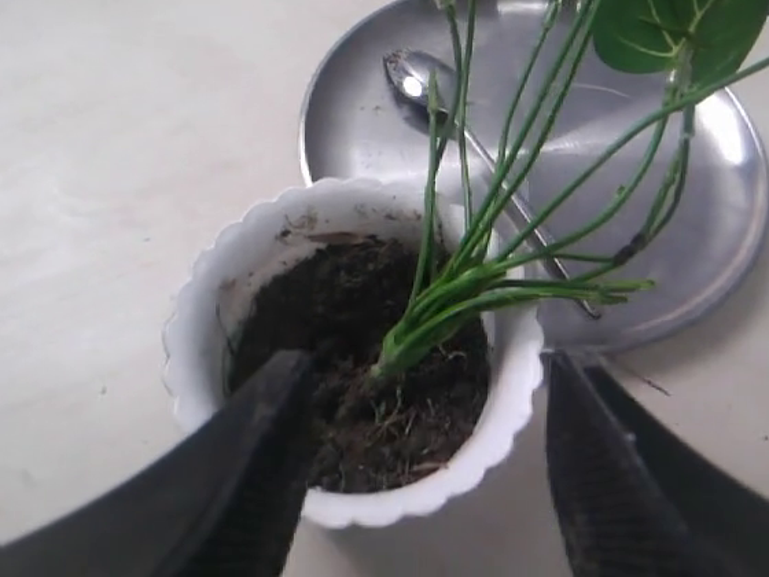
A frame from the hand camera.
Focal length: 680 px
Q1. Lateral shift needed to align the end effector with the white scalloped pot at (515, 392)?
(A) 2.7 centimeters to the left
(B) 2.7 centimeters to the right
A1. (B)

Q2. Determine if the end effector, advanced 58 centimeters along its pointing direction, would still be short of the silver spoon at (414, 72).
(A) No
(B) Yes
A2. (A)

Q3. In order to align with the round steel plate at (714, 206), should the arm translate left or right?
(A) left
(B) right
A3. (B)

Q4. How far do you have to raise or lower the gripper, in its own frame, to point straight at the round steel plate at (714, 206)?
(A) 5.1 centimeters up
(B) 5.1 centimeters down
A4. (B)

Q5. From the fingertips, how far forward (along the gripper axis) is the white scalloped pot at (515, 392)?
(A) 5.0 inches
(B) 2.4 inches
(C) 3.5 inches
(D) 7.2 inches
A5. (C)

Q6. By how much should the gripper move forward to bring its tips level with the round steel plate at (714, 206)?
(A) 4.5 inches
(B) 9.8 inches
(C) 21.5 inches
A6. (B)

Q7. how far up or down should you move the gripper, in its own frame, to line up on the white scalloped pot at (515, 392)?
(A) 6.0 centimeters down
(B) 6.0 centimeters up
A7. (A)

